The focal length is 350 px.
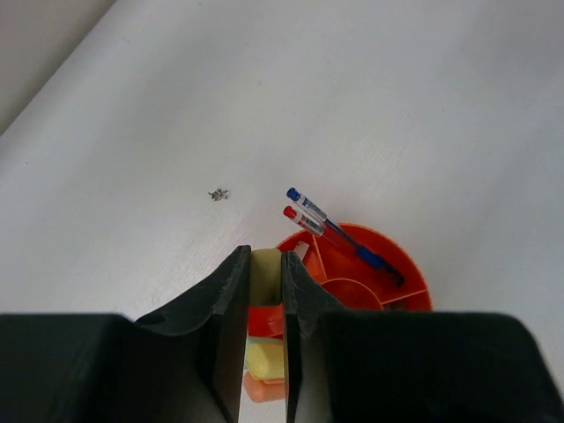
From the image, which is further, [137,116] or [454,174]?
[137,116]

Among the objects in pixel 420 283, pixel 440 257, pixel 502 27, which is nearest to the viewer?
pixel 420 283

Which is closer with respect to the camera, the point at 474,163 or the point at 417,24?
the point at 474,163

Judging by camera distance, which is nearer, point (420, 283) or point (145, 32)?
point (420, 283)

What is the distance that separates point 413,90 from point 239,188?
0.748 feet

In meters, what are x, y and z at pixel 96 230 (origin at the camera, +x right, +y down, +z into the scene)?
(-0.205, 0.015, 0.385)

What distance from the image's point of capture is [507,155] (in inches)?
14.79

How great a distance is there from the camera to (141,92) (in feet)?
1.33

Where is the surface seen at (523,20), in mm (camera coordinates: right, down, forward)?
(285, -228, 396)

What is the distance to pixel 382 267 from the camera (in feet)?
0.98

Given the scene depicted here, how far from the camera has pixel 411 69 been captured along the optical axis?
0.39m

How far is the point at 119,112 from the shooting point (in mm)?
403

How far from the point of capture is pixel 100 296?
37.4 cm

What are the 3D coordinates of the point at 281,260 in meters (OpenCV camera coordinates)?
(0.001, 0.017, 0.132)

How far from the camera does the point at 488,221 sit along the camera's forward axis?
14.44 inches

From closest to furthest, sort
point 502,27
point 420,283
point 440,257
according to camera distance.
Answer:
point 420,283
point 440,257
point 502,27

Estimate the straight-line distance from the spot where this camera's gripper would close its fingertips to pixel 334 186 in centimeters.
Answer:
24.5

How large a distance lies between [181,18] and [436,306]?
443 mm

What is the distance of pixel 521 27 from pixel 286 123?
29.4cm

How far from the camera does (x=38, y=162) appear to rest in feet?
1.31

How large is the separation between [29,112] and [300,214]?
1.206 feet

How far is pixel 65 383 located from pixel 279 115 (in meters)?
0.39

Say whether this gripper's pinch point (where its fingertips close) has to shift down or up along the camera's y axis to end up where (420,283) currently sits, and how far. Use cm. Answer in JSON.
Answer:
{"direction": "down", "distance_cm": 3.6}

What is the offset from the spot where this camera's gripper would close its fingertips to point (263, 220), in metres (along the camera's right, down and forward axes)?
(-0.012, -0.013, 0.229)

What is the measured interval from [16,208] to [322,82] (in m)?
0.38

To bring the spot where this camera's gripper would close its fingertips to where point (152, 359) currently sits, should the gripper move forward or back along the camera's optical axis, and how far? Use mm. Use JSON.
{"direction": "back", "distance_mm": 105}

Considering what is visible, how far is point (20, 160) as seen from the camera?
39.9 centimetres
